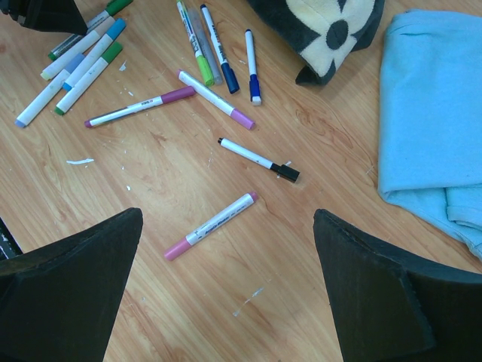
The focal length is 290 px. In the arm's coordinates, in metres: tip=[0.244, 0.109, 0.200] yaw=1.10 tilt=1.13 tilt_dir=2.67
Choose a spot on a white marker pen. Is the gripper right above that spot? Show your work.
White marker pen: pixel (245, 201)
Spot straight below the gripper: (230, 240)
Error right in the picture ≈ 0.017 m
Error up in the picture ≈ 0.042 m
Picture right, in the arm's axes = (cos(yaw), sin(yaw)) = (cos(1.10), sin(1.10)) = (0.454, 0.891)
Picture up, in the arm's axes = (-sin(yaw), cos(yaw)) = (-0.891, 0.454)
Move = error right * picture right + error up * picture up = 0.017 * (0.454, 0.891) + 0.042 * (-0.891, 0.454) = (-0.030, 0.034) m
Target = tip + move = (0.244, 0.109) + (-0.030, 0.034) = (0.214, 0.143) m
Length of the move = sqrt((-0.030)^2 + 0.034^2) = 0.045 m
Lined up (within 0.02 m)? 0.045 >= 0.02, so no
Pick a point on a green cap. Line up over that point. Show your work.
Green cap: pixel (114, 49)
Spot straight below the gripper: (230, 240)
Error right in the picture ≈ -0.157 m
Error up in the picture ≈ 0.248 m
Picture right, in the arm's axes = (cos(yaw), sin(yaw)) = (cos(1.10), sin(1.10)) = (0.454, 0.891)
Picture up, in the arm's axes = (-sin(yaw), cos(yaw)) = (-0.891, 0.454)
Move = error right * picture right + error up * picture up = -0.157 * (0.454, 0.891) + 0.248 * (-0.891, 0.454) = (-0.292, -0.027) m
Target = tip + move = (0.244, 0.109) + (-0.292, -0.027) = (-0.048, 0.082) m
Length of the move = sqrt((-0.292)^2 + (-0.027)^2) = 0.293 m
Lined up to begin with (within 0.02 m)? 0.293 >= 0.02, so no
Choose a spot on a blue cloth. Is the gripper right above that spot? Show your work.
Blue cloth: pixel (431, 75)
Spot straight below the gripper: (230, 240)
Error right in the picture ≈ 0.240 m
Error up in the picture ≈ 0.192 m
Picture right, in the arm's axes = (cos(yaw), sin(yaw)) = (cos(1.10), sin(1.10)) = (0.454, 0.891)
Picture up, in the arm's axes = (-sin(yaw), cos(yaw)) = (-0.891, 0.454)
Move = error right * picture right + error up * picture up = 0.240 * (0.454, 0.891) + 0.192 * (-0.891, 0.454) = (-0.062, 0.301) m
Target = tip + move = (0.244, 0.109) + (-0.062, 0.301) = (0.182, 0.410) m
Length of the move = sqrt((-0.062)^2 + 0.301^2) = 0.307 m
Lined up (within 0.02 m)? 0.307 >= 0.02, so no
